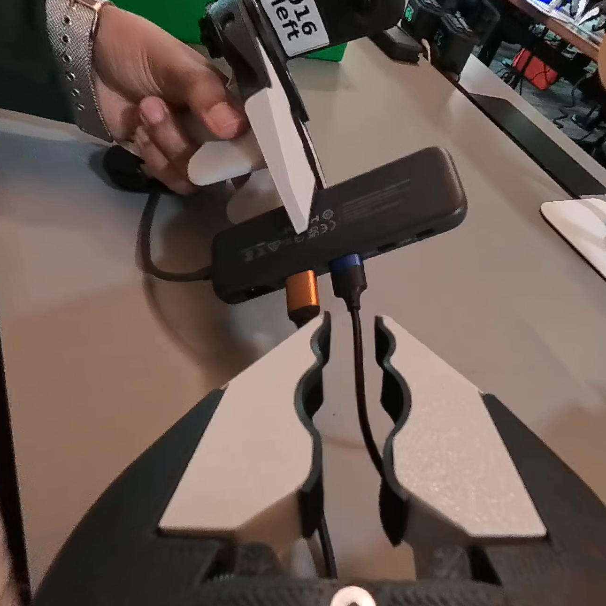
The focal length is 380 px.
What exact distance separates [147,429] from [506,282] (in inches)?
11.62

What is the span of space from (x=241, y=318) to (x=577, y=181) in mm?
541

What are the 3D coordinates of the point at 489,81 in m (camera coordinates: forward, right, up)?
(0.696, 0.342, 0.394)

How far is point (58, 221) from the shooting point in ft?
0.82

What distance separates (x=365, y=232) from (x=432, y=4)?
0.72m

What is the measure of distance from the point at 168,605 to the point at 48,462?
5.58 inches

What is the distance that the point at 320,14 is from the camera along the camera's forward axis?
0.25m

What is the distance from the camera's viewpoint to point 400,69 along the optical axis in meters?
0.59

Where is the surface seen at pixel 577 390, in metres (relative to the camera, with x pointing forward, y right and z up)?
(0.249, 0.204, -0.065)

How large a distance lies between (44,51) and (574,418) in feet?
1.29

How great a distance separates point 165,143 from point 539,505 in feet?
0.80

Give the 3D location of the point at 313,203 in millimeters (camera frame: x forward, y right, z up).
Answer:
(181, 7, 44)

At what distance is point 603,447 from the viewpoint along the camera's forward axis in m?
0.22

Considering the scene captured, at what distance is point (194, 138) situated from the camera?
0.784 feet

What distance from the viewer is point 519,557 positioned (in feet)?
0.17

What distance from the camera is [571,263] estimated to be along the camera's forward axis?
0.36 m

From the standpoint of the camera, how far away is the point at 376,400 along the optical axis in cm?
21.0

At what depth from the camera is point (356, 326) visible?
157 mm
